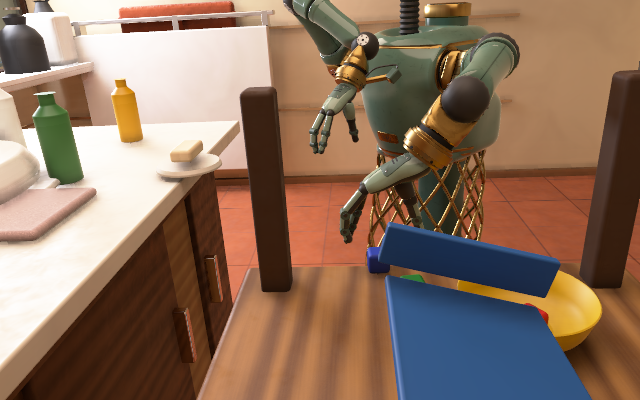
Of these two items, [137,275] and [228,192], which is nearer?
[137,275]

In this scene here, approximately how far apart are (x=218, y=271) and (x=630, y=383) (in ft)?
3.814

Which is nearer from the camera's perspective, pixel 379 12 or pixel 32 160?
pixel 32 160

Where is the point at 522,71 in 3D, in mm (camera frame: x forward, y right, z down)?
(3238, 1355, -860)

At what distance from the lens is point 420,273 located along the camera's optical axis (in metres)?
0.758

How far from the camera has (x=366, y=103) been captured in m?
1.128

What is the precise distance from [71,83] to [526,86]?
3.179 m

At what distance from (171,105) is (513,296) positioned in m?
2.991

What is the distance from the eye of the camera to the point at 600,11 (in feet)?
10.079

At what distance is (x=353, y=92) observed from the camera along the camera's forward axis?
944mm

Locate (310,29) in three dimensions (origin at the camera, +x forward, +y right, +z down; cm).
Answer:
(110.5, -2.2, -38.9)

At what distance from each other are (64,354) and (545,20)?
10.832 feet

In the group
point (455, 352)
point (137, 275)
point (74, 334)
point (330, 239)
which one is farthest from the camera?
point (330, 239)

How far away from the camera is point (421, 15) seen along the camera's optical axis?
314.6 cm

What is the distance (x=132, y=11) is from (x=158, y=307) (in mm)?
2670

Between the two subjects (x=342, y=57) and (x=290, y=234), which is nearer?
(x=342, y=57)

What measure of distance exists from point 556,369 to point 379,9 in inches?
123.48

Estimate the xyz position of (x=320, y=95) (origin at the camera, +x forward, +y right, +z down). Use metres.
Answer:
(3.381, 0.003, -0.730)

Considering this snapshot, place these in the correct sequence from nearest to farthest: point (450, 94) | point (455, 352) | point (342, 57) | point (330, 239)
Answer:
1. point (455, 352)
2. point (450, 94)
3. point (342, 57)
4. point (330, 239)

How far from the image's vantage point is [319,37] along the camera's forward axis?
112.5cm

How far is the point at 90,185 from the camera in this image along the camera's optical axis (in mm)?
1071

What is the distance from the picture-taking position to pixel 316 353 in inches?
23.50

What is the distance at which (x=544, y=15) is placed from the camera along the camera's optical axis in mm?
3101
